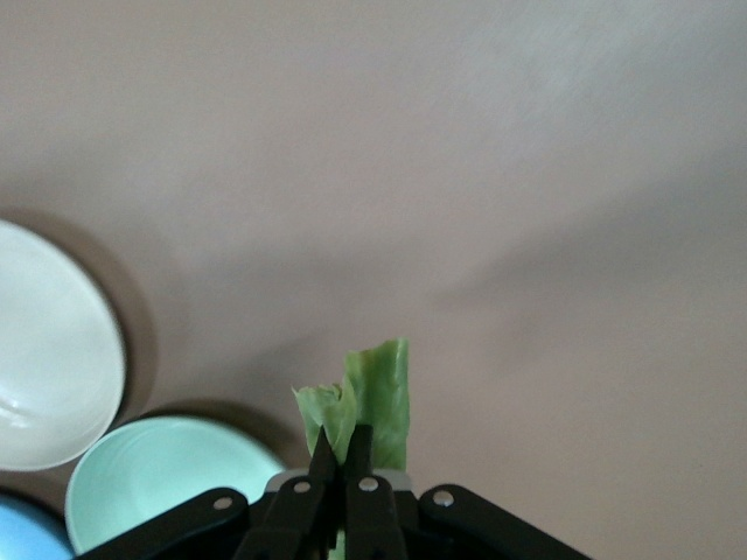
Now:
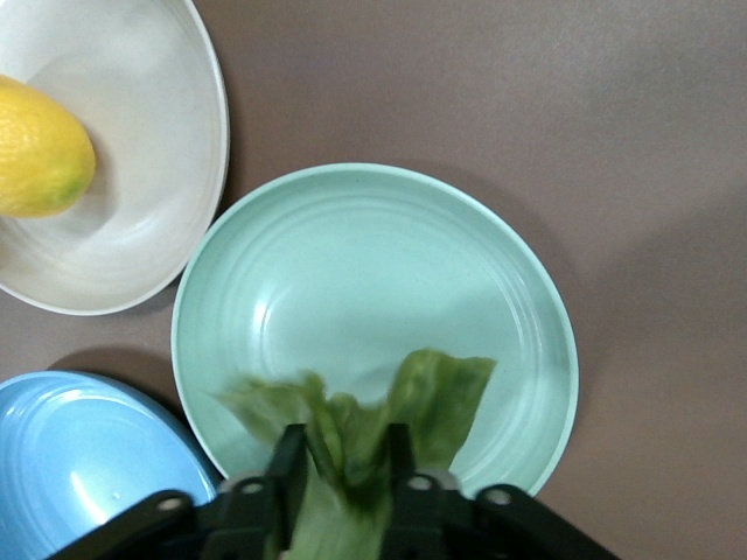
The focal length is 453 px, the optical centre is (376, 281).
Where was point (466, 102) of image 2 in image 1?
[275, 384]
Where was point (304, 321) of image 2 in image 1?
[164, 484]
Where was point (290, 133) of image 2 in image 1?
[166, 374]
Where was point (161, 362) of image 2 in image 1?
[58, 488]
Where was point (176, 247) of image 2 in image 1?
[79, 433]
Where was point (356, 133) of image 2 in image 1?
[209, 385]
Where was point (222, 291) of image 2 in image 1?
[109, 463]
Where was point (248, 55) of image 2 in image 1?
[143, 323]
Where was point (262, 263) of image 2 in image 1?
[139, 449]
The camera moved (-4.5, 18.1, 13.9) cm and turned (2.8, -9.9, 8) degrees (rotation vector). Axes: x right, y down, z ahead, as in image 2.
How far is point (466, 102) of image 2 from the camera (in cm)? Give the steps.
In image 1: (275, 384)
Lens distortion: small
With the camera's turn undone = (275, 384) rotated by (-2.8, 9.9, -8) degrees = (370, 413)
Disparity in y = 413 - 102 = 311 px
Pixels from centre = 413 - 281 = 132 px
Depth = (focal length * move down - pixels from centre * move ahead) / disparity = (453 * 18.1 - 132 * 13.9) / 311 = (8199.3 - 1834.8) / 311 = 6364.5 / 311 = 20.5 cm
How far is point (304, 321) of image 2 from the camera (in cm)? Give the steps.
In image 1: (164, 484)
Lens distortion: small
With the camera's turn undone = (164, 484) rotated by (-2.8, 9.9, -8) degrees = (279, 520)
Disparity in y = 520 - 321 = 199 px
Pixels from centre = 520 - 281 = 239 px
Depth = (focal length * move down - pixels from centre * move ahead) / disparity = (453 * 18.1 - 239 * 13.9) / 199 = (8199.3 - 3322.1) / 199 = 4877.2 / 199 = 24.5 cm
